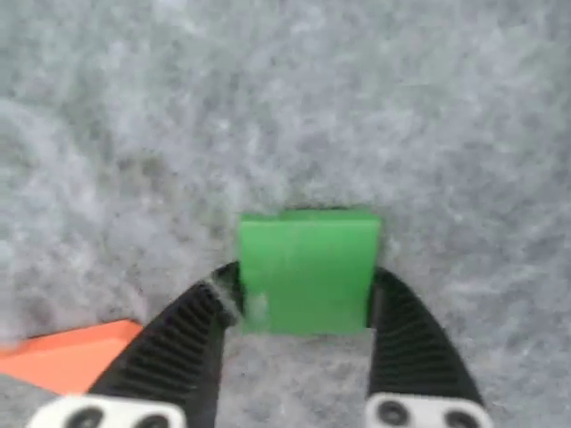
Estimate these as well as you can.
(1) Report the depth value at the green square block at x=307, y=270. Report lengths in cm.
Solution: Depth: 10.5 cm.
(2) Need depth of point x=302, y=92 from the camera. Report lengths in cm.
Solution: Close to 9.5 cm.
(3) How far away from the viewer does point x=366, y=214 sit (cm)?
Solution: 10.4 cm, roughly.
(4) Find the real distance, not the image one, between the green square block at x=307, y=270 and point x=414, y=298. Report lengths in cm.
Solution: Around 2.9 cm, point to point.
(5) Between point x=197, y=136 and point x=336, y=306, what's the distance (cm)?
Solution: About 5.8 cm, straight-line.
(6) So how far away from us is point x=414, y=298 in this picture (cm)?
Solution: 10.5 cm.
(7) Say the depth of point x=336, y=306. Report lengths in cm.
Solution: Approximately 11.1 cm.
